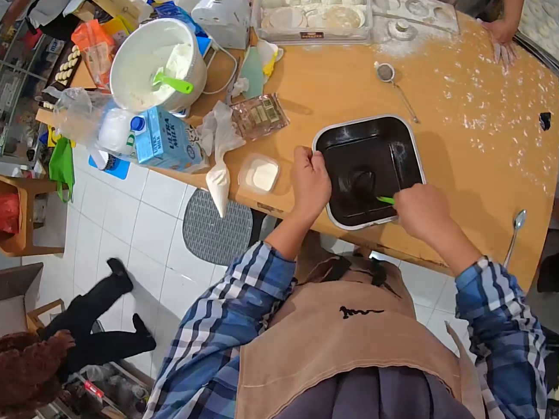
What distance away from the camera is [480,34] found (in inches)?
17.56

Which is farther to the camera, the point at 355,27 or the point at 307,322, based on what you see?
the point at 355,27

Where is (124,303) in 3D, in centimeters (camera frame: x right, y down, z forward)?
(-101.4, 60.6, 141.5)

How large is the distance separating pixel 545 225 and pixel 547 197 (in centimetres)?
7.6

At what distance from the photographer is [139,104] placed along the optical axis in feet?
1.650

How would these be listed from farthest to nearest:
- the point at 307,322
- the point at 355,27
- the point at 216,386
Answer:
the point at 355,27
the point at 307,322
the point at 216,386

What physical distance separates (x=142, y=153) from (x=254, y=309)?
316mm

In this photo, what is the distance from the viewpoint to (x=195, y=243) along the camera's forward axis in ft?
2.917

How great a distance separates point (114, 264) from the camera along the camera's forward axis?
4.614 ft

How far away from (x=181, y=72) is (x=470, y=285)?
0.638 m

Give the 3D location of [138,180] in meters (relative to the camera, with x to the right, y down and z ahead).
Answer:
(-0.837, -0.163, 1.396)

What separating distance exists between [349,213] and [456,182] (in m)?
0.255

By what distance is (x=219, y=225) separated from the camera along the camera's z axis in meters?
0.890

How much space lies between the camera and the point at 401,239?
524 mm

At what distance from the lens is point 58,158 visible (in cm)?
138.0

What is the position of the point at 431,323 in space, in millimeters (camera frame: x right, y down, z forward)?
(773, 600, 1109)

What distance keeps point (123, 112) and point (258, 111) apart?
0.283 m

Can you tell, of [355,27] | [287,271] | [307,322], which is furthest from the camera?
[355,27]

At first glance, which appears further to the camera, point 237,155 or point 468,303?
point 237,155

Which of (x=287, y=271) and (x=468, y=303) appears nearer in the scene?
(x=468, y=303)

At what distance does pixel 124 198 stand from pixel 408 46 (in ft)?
5.258

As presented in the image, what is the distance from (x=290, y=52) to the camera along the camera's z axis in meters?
0.541

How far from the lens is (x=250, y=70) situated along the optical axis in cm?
54.7
